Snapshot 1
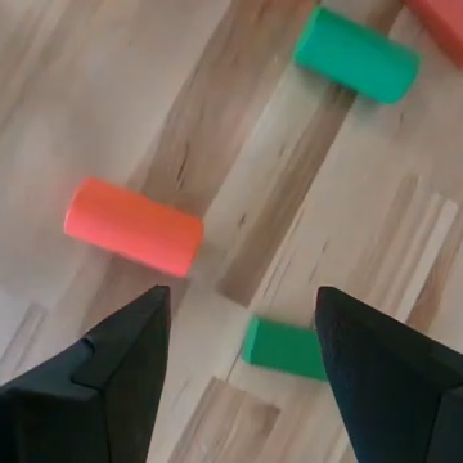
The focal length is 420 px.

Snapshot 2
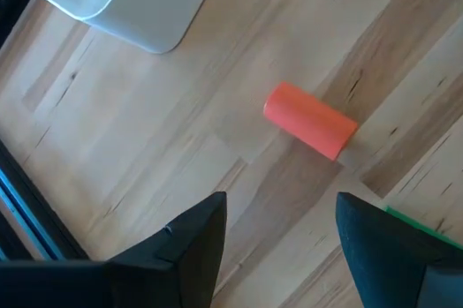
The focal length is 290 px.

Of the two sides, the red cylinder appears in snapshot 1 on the left.
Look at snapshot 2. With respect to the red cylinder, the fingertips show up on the left side of the frame.
